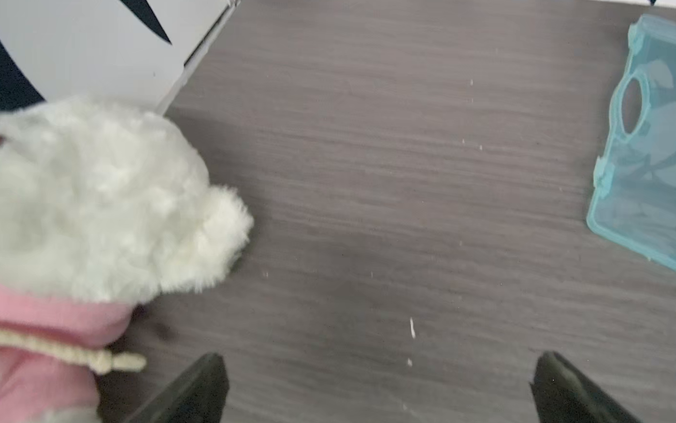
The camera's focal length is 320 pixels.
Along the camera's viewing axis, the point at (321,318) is 202 millimetres out.
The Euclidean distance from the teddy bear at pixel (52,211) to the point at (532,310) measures 254 millimetres.
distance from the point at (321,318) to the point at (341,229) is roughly 57 millimetres
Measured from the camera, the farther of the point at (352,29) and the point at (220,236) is the point at (352,29).
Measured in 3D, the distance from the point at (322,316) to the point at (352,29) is 277 millimetres.
